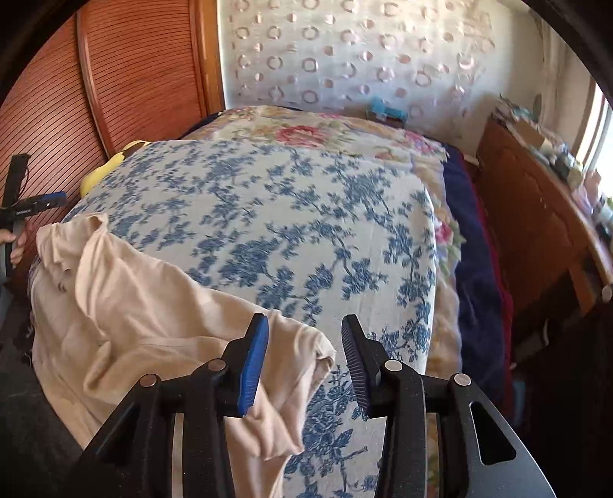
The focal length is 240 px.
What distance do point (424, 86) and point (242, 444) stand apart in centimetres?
211.3

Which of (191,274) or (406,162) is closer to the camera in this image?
(191,274)

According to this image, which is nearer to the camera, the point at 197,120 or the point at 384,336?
the point at 384,336

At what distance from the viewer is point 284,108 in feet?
4.132

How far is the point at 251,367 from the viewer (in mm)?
79

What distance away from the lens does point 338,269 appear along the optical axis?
0.748ft

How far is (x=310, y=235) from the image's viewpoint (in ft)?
0.817

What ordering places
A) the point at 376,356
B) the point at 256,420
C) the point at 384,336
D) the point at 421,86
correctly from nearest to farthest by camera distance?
the point at 376,356 < the point at 256,420 < the point at 384,336 < the point at 421,86

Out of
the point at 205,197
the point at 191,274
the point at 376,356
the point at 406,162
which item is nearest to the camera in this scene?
the point at 376,356

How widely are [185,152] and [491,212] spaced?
1.748 m

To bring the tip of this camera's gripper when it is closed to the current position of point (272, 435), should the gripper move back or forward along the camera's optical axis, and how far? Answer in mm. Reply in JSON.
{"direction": "back", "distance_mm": 21}

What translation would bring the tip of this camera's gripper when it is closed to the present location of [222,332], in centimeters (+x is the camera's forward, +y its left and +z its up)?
(3.4, 6.2, -1.6)

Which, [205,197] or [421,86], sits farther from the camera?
[421,86]

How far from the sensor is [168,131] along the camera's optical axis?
935 mm

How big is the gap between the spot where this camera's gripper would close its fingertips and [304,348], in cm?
2.5

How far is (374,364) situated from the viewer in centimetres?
7.8

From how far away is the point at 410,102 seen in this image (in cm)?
144.1

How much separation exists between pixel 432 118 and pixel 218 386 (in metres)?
2.112

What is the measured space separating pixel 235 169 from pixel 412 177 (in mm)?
274

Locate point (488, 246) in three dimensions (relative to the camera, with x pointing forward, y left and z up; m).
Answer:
(0.589, -0.582, 0.048)

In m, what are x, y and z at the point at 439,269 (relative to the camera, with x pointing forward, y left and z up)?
(0.568, -0.363, -0.021)

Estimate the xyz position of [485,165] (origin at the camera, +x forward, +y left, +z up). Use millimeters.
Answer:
(1339, -1407, 747)

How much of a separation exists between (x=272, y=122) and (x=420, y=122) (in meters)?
1.242

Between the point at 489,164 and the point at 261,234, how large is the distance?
190.3cm

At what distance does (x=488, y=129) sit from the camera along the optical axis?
4.080 feet

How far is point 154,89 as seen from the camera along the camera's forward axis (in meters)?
0.719

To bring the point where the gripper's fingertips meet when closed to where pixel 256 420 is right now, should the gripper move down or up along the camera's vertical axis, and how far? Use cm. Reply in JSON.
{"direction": "down", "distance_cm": 5.4}
